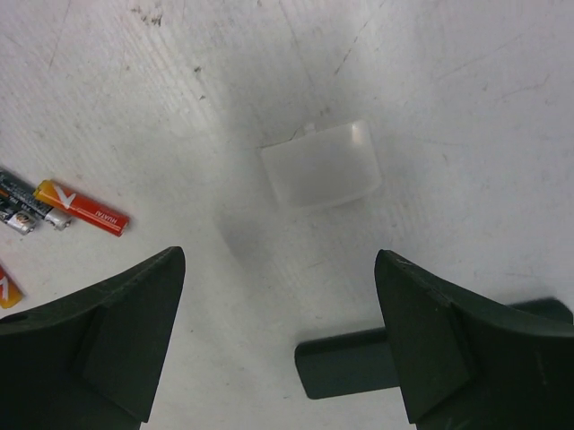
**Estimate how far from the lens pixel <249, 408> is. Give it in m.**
Estimated at 0.239 metres.

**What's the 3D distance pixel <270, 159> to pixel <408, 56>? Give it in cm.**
Looks like 7.2 centimetres.

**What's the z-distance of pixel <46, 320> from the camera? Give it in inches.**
About 2.9 inches from the camera.

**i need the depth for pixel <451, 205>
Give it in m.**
Its depth is about 0.169 metres.

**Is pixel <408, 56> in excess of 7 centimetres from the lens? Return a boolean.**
True

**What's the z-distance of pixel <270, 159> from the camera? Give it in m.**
Looks like 0.163 metres.

